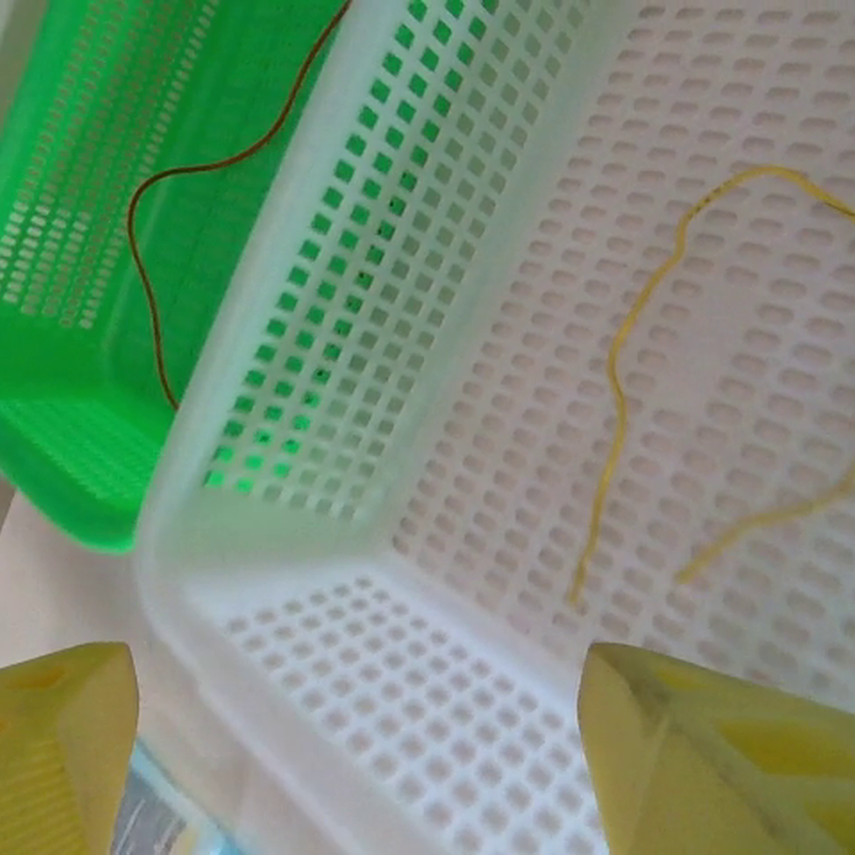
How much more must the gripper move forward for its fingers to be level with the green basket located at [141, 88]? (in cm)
41.5cm.
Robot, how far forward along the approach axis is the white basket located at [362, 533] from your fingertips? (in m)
0.192m.
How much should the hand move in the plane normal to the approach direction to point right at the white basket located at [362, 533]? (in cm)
Right 0.3cm, down 11.2cm.
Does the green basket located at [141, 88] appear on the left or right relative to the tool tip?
Left.
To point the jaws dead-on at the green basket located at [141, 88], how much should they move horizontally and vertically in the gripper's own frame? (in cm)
Left 13.6cm, up 6.6cm.
